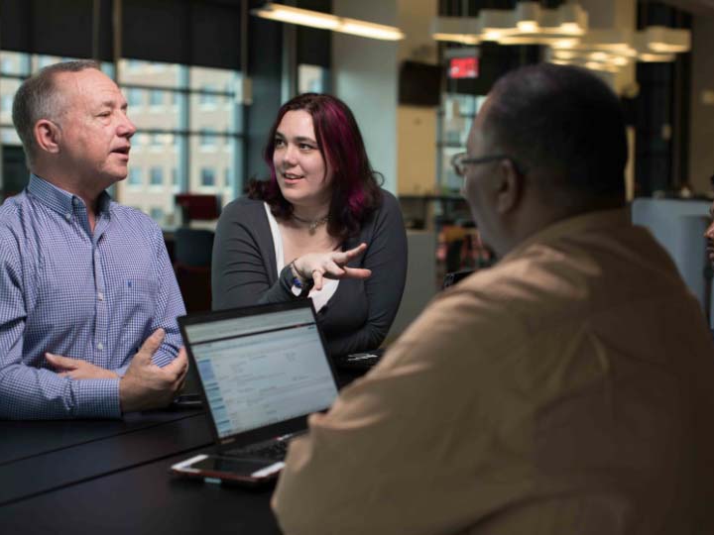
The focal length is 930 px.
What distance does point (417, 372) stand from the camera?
1007mm

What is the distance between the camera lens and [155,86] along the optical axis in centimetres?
1192

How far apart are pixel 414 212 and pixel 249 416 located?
12.0 meters

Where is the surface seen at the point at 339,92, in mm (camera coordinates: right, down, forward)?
(-249, -2513, 13359)

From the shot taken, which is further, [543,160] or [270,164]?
[270,164]

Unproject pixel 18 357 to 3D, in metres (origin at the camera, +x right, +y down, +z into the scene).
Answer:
(-0.72, 0.19, 1.97)

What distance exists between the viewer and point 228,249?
2777 millimetres

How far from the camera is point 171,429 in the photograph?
1.82m

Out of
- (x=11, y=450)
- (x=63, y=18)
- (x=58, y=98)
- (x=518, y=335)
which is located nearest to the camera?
(x=518, y=335)

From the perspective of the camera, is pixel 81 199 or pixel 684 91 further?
pixel 684 91

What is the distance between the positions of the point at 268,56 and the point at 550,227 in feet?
39.4

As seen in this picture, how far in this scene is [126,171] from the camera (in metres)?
2.24

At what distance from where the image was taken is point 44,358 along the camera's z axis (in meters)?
2.10

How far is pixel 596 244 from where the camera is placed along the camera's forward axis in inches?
43.0

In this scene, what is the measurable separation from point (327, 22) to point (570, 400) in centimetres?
898

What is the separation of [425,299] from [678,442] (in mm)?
6446

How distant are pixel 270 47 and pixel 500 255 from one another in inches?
469

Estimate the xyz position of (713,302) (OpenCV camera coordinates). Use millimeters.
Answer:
(1454, 144, 3800)

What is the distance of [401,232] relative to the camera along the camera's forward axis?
2.93 meters

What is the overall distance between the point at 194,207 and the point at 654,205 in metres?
5.02

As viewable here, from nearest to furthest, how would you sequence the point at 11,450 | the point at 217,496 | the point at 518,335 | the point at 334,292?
1. the point at 518,335
2. the point at 217,496
3. the point at 11,450
4. the point at 334,292

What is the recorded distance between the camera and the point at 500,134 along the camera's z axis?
113cm

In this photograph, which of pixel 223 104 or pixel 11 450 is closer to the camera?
pixel 11 450
